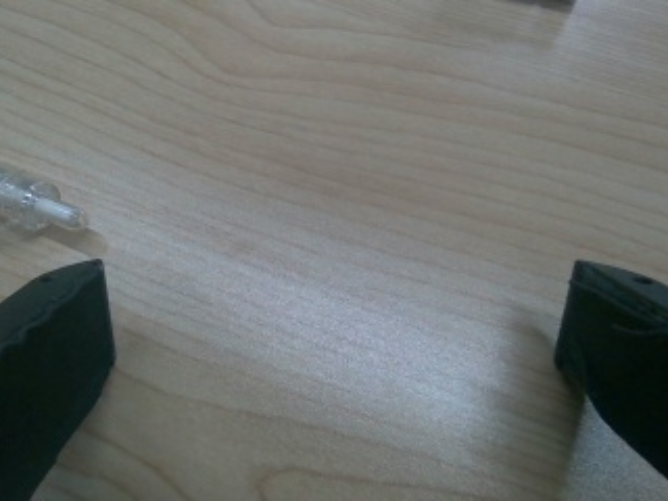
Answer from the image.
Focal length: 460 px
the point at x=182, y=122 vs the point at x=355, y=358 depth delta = 0.025 meters.
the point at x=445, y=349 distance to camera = 0.099 meters.
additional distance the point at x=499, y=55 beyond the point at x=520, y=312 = 0.037 meters.
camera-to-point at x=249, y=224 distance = 0.109 meters.
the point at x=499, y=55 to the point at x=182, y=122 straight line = 0.097 meters.
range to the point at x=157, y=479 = 0.083 meters.
